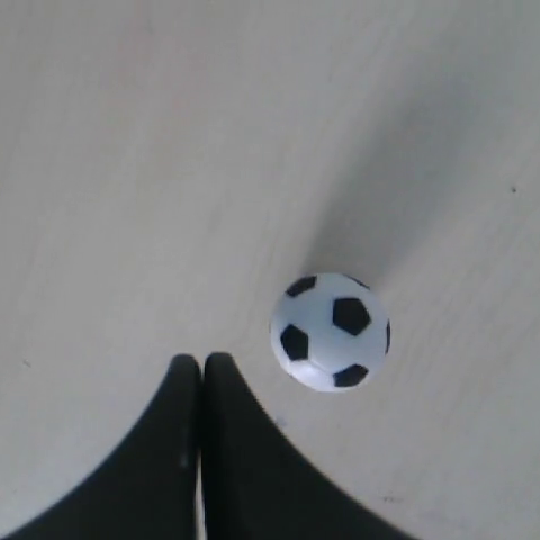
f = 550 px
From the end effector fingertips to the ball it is 4.8cm.
